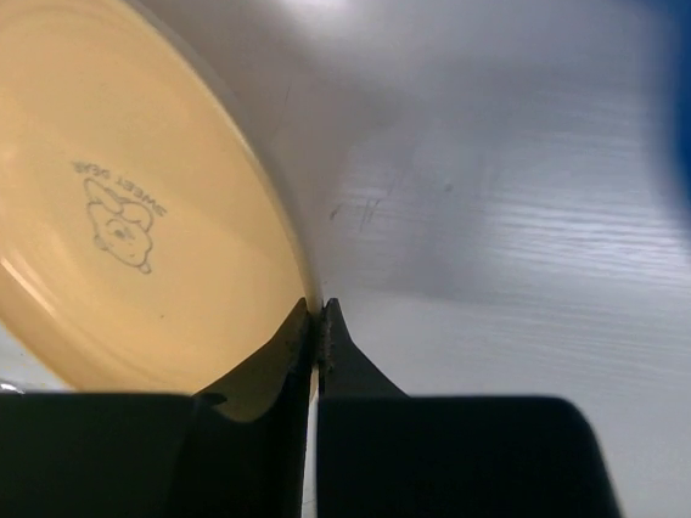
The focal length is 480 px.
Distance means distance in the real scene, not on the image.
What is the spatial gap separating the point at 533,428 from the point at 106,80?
0.164m

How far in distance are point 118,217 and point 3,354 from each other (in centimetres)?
17.4

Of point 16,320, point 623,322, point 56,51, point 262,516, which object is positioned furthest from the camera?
point 623,322

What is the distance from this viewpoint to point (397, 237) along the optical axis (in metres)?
0.221

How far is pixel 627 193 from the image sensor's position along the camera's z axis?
0.664 feet

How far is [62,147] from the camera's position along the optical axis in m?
0.168

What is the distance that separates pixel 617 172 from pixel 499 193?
0.048 meters

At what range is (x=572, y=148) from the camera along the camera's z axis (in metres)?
0.194

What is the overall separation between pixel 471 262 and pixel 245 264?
110 millimetres

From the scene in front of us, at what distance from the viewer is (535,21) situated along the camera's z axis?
171mm

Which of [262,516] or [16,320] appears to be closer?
[262,516]

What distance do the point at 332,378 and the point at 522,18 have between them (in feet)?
0.500

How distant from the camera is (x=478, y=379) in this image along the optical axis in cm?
26.3

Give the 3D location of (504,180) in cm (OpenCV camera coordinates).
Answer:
(6.7, -3.3, 20.3)

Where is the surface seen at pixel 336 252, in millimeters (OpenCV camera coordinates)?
(-4, -3, 227)

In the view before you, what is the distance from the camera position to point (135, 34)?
141 millimetres

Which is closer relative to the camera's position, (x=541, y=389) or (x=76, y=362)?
(x=76, y=362)

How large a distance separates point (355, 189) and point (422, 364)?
0.108m

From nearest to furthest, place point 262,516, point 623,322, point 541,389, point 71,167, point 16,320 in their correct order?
point 262,516, point 71,167, point 16,320, point 623,322, point 541,389

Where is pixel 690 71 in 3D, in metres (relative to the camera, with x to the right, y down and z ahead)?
(0.127, -0.069, 0.176)

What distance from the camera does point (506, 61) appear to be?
17.8cm

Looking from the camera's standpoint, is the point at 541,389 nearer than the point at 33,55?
No

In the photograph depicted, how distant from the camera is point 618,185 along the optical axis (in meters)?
0.201
